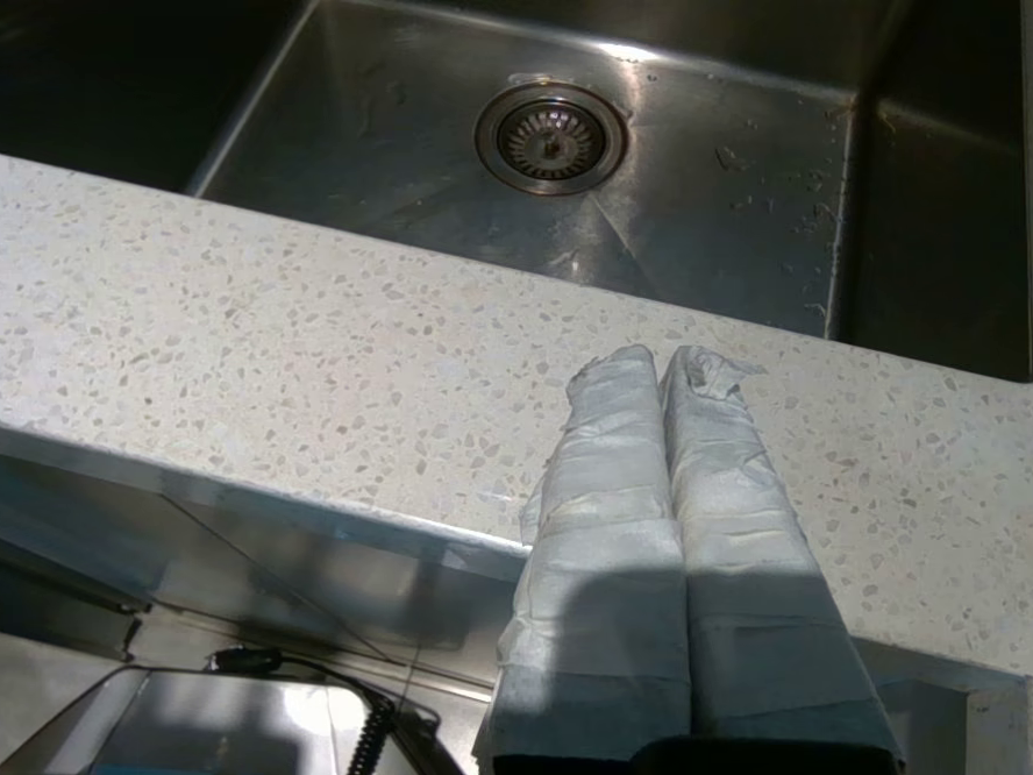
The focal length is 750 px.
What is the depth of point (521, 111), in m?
0.630
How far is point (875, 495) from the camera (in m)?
0.225
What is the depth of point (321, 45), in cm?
65.0
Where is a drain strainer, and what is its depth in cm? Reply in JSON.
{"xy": [551, 141], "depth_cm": 61.8}
